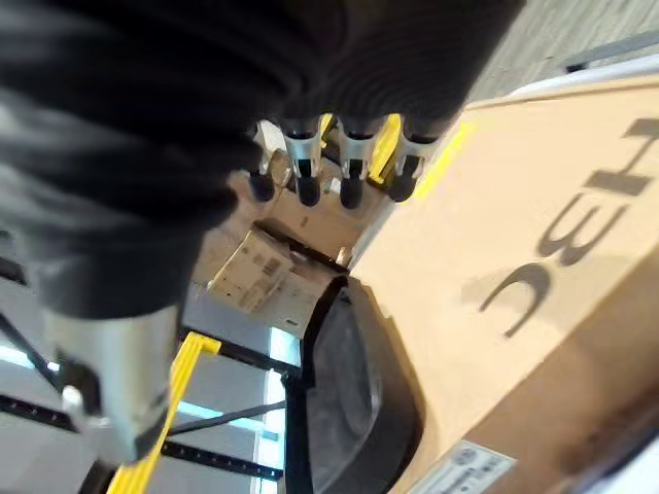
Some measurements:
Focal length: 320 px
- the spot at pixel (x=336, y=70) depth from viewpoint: 74 millimetres
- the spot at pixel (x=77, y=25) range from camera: 43 millimetres
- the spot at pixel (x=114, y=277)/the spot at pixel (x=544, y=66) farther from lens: the spot at pixel (x=544, y=66)
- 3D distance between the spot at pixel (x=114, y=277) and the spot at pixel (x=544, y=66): 1418 millimetres
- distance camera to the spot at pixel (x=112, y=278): 60 millimetres
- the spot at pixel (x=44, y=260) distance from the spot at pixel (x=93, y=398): 39 millimetres
